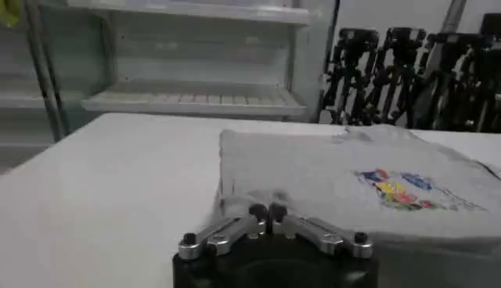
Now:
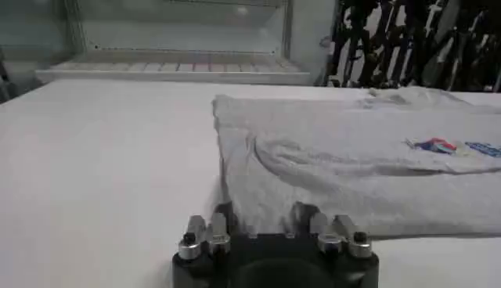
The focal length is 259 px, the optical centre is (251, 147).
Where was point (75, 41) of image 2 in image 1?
[110, 74]
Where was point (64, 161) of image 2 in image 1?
[121, 175]
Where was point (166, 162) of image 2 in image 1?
[185, 178]
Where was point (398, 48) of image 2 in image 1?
[388, 85]
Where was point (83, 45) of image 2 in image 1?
[116, 77]
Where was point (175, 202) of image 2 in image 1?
[191, 203]
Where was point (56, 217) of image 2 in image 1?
[123, 208]
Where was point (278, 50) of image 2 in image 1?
[281, 83]
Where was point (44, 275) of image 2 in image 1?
[122, 235]
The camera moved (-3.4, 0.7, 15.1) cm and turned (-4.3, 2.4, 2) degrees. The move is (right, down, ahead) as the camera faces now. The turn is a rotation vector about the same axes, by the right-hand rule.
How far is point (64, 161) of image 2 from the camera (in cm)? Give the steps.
Same point in image 1: (121, 175)
Lens distortion: small
Corrected for the turn = (121, 175) rotated by (4.3, -2.4, -2) degrees = (109, 161)
Shift in x = 109 - 64 = 45 px
Pixels from centre = 109 - 251 = -142 px
Depth = (focal length * move right - pixels from centre * move ahead) / shift = (259 * (-3.4) - (-142) * 15.1) / 45 = (-880.6 - (-2144.2)) / 45 = 1263.6 / 45 = 28.1 cm
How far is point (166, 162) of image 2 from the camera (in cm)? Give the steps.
Same point in image 1: (185, 178)
Lens distortion: small
Corrected for the turn = (185, 178) rotated by (4.3, -2.4, -2) degrees = (175, 161)
Shift in x = 175 - 166 = 9 px, too small to triangulate
Depth by eye ~ 29.0 cm
